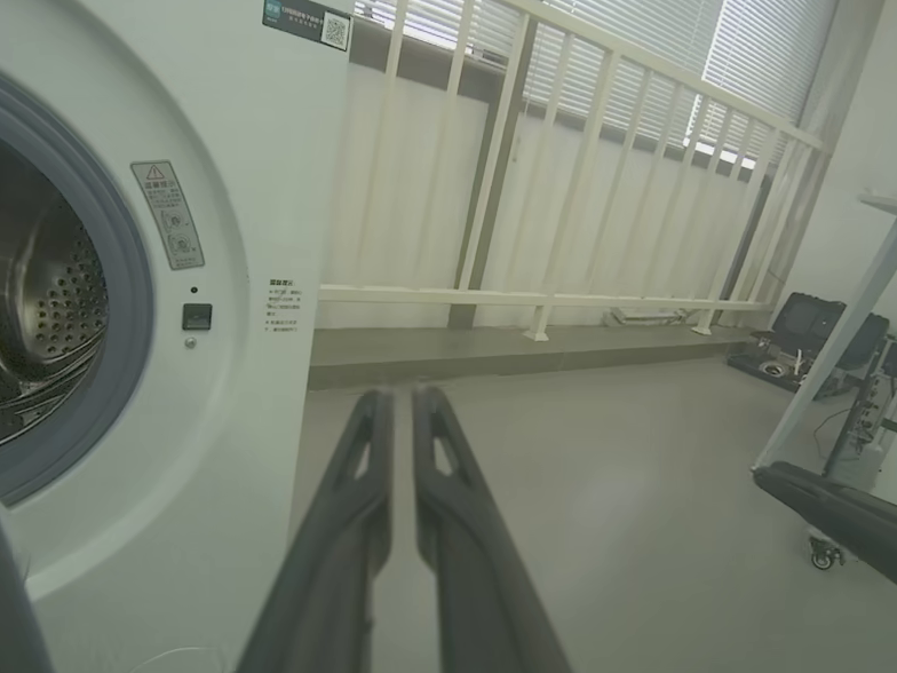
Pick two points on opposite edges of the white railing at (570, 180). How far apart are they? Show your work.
Actual span ≈ 82.4 cm
Endpoints: (542, 339), (598, 29)
Span in the image = √((598 − 542)² + (339 − 29)²) = 315 px
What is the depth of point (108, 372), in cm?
40.4
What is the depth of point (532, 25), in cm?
132.7
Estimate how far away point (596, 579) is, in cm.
87.2
